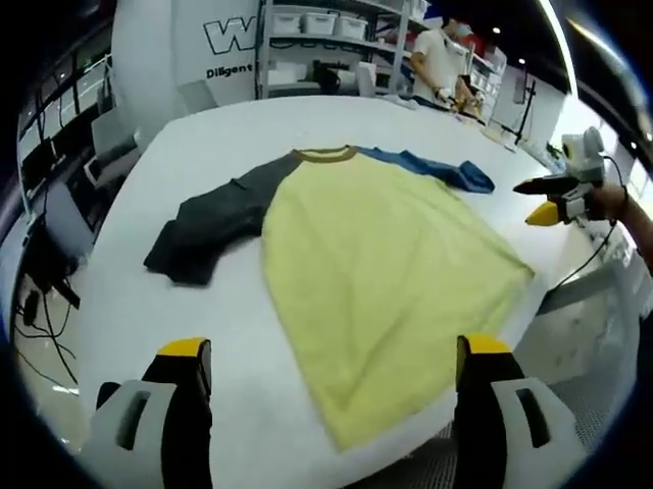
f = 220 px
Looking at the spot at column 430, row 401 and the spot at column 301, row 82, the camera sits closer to the spot at column 430, row 401.
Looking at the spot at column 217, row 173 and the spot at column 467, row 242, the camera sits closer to the spot at column 467, row 242.
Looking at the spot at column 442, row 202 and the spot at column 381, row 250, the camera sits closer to the spot at column 381, row 250.
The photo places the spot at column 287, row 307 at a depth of one hundred ninety-three millimetres.
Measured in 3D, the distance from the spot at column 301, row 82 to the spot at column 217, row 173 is two thousand one hundred twelve millimetres.
